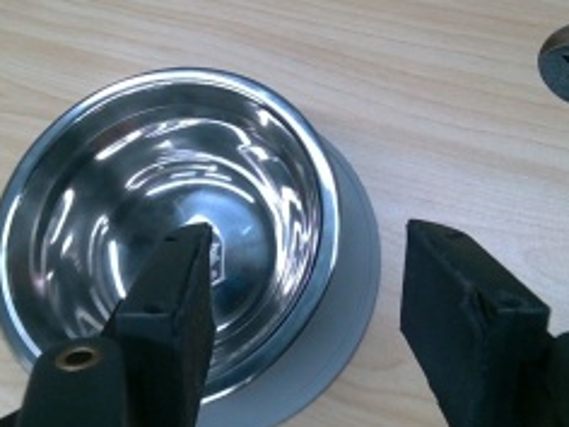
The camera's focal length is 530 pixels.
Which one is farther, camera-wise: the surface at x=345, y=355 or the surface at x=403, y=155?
the surface at x=403, y=155
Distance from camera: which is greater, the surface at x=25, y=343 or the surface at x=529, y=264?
the surface at x=529, y=264
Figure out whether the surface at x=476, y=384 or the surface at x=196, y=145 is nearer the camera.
the surface at x=476, y=384
